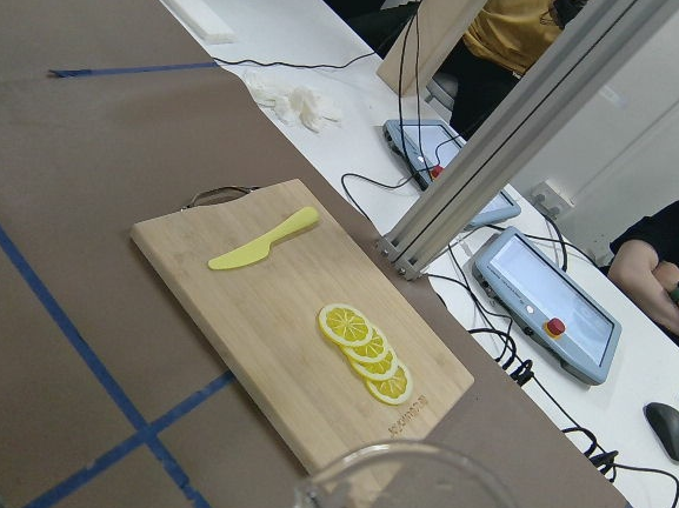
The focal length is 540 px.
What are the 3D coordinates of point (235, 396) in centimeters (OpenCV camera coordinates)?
(-9.0, 12.5, 47.9)

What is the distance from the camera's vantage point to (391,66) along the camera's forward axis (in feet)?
4.265

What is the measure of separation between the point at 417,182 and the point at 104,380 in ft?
2.540

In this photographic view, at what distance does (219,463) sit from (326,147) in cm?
67.9

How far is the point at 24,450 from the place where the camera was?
375 millimetres

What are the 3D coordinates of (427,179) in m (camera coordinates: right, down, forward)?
(0.172, -0.146, 1.058)

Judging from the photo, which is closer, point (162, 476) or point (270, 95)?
point (162, 476)

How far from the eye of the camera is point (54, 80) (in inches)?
24.24

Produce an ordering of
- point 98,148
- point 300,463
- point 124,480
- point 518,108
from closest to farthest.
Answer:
point 124,480 → point 300,463 → point 518,108 → point 98,148

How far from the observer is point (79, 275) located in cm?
47.8

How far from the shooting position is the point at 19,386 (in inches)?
15.71

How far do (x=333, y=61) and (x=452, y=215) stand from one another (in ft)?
2.487

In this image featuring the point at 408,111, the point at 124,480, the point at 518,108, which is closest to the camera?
the point at 124,480

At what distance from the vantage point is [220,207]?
0.592 m

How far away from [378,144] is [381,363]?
65.3 cm

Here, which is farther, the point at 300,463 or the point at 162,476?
the point at 300,463

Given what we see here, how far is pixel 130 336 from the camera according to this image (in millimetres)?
465

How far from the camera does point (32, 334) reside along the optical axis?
42.7 centimetres

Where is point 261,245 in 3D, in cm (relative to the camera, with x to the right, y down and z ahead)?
(-8.3, -0.9, 58.2)

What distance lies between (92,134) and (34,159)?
74 millimetres

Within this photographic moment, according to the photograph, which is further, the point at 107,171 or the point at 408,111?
the point at 408,111

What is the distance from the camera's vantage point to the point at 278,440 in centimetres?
47.3

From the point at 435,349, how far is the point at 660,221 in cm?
113.0
